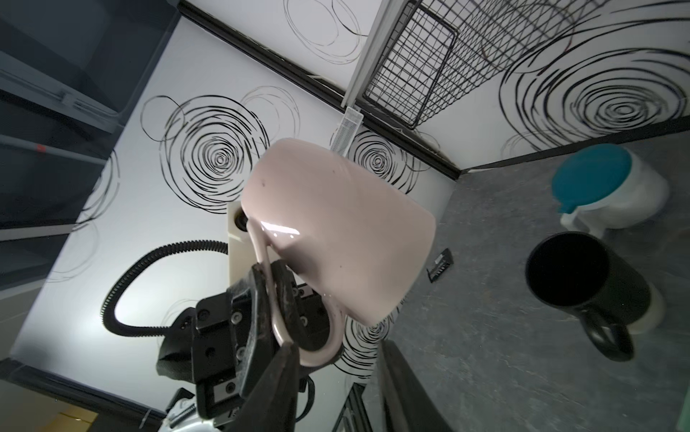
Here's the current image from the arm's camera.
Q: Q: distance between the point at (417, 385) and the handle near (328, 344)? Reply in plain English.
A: The real-world distance between the point at (417, 385) and the handle near (328, 344) is approximately 72mm.
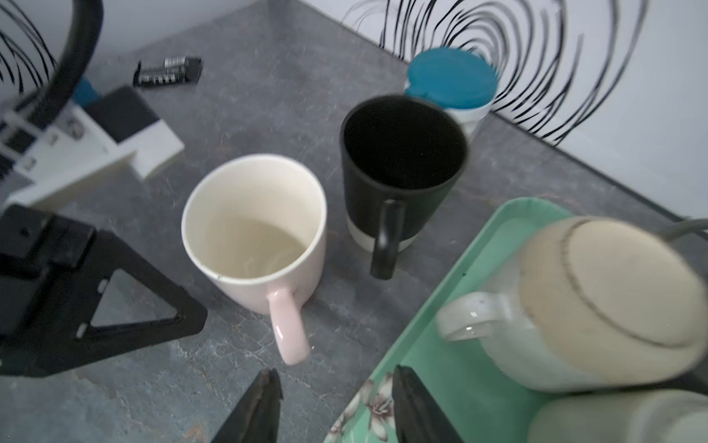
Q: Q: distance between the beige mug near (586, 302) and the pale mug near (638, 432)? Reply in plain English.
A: The real-world distance between the beige mug near (586, 302) and the pale mug near (638, 432) is approximately 52mm.
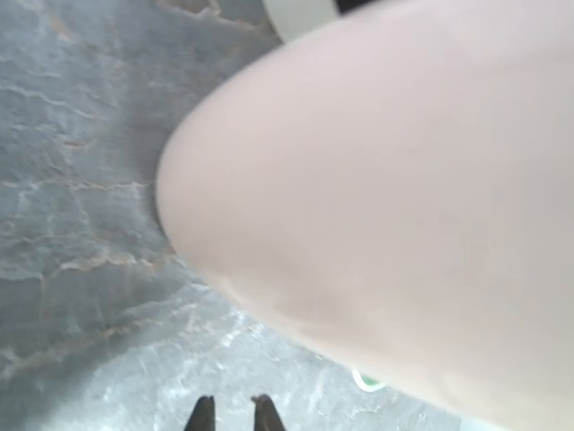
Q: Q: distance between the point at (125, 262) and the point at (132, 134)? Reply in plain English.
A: The real-world distance between the point at (125, 262) and the point at (132, 134) is approximately 37mm.
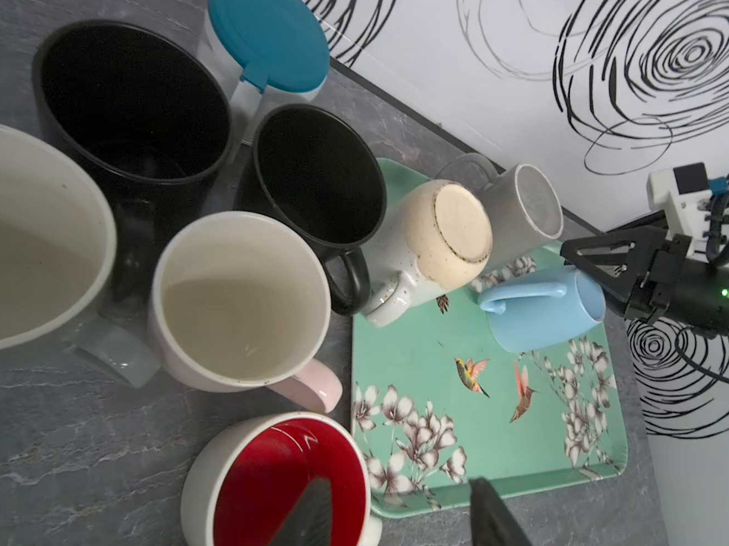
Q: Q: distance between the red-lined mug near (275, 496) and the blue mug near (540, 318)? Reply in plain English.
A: The real-world distance between the red-lined mug near (275, 496) and the blue mug near (540, 318) is approximately 289mm.
